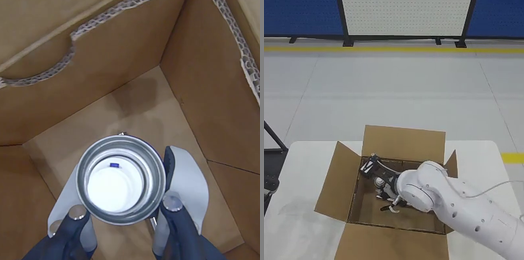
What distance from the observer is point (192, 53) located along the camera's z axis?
0.570 feet

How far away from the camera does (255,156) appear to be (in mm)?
153

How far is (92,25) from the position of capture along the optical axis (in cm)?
11.6

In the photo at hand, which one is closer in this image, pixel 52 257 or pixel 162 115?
pixel 52 257

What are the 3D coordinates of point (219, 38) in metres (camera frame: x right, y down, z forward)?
(0.059, -0.060, 0.132)

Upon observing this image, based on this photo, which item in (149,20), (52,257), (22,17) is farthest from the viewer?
(149,20)

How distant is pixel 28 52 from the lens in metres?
0.11

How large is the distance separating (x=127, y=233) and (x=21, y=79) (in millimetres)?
242

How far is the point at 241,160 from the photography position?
0.18m

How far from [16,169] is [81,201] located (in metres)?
0.18

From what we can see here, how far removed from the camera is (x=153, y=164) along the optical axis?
95 millimetres

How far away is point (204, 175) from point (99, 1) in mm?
245

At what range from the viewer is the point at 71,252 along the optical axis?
2.89 inches

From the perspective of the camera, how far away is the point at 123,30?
137mm

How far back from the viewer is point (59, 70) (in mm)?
142

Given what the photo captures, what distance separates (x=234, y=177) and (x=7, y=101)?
0.751 ft

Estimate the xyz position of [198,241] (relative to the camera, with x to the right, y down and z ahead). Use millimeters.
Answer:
(26, 44, 69)

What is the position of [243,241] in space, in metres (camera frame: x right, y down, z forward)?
(0.171, 0.169, 0.267)

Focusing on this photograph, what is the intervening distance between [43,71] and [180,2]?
10.8 cm

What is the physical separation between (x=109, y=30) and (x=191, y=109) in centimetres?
14.5

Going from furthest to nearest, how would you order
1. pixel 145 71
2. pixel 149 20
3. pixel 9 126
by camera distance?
pixel 145 71, pixel 9 126, pixel 149 20

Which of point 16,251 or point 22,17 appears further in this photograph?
point 16,251

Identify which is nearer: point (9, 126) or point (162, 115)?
point (9, 126)
